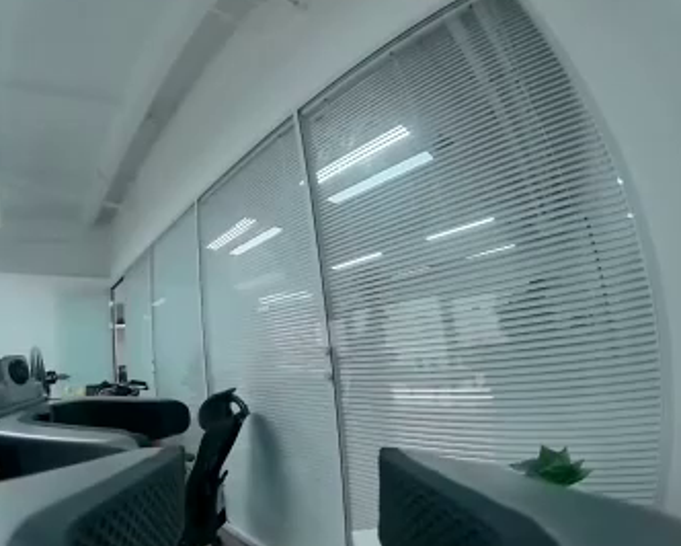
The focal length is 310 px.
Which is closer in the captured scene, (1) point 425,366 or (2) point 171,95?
(1) point 425,366

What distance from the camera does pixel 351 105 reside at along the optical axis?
135.4 cm

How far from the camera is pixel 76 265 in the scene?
359.2 centimetres

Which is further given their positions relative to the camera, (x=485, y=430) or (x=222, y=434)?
(x=222, y=434)

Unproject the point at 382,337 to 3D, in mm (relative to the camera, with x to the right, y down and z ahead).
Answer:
(162, 242, 1169)

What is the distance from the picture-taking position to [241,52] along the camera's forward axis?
6.526 ft

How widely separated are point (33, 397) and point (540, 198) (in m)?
1.151

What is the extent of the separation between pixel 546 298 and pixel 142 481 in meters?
1.030

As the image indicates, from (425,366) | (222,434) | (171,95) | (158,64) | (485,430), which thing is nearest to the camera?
(485,430)

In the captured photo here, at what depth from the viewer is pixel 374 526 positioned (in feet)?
3.489

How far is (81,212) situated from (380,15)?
15.409 ft

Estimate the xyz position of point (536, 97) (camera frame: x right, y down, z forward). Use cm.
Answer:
(64.9, -56.0, 89.3)

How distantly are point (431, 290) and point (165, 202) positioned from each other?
102.90 inches

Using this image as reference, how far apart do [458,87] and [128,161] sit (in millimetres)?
3664

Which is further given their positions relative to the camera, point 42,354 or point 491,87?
point 42,354

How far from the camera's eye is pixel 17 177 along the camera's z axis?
2448 millimetres

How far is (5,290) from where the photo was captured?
2.746 m

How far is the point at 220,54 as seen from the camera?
2198 millimetres

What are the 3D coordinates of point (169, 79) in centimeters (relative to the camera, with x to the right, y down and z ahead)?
(-146.6, -180.7, 229.6)

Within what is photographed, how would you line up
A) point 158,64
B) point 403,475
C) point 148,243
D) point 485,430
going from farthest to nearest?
point 148,243 > point 158,64 > point 485,430 > point 403,475

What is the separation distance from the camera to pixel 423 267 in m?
1.100

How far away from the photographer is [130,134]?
2578mm

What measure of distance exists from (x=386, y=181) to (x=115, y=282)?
4.313 metres
